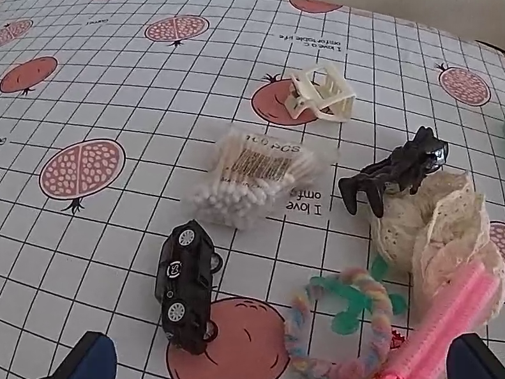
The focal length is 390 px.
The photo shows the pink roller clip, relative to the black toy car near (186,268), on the right.
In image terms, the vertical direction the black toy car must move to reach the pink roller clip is down.
